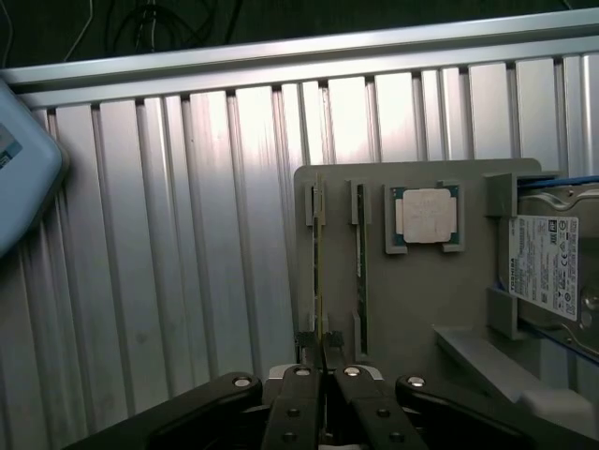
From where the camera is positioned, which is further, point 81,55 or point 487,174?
point 81,55

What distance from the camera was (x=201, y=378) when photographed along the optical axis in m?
0.329

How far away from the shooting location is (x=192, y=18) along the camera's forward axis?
3.798 ft

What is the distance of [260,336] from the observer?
1.067ft

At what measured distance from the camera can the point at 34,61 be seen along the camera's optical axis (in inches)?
47.08

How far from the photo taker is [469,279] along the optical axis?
0.309 metres

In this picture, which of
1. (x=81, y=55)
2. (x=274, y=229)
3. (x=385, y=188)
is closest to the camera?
(x=385, y=188)

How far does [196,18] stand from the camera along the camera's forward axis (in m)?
1.157

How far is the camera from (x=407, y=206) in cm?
29.4

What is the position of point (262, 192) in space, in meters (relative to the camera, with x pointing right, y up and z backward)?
(-0.031, 0.032, -0.321)

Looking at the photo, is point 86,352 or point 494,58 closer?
point 494,58

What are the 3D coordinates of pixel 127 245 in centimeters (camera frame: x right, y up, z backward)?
(-15.1, -1.4, -32.5)

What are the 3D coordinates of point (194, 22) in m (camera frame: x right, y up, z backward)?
(-0.331, 0.657, -1.158)

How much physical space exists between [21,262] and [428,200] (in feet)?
1.172

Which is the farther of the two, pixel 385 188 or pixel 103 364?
pixel 103 364

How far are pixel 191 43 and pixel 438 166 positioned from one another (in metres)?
1.108

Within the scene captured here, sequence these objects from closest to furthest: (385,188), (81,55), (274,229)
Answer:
(385,188) < (274,229) < (81,55)

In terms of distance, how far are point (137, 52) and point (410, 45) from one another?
3.725ft

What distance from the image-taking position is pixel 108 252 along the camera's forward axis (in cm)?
32.6

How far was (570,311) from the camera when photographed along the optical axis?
0.723ft

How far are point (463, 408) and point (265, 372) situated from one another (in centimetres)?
26.2

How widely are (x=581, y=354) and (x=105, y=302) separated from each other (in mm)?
360

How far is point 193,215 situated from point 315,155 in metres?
0.119
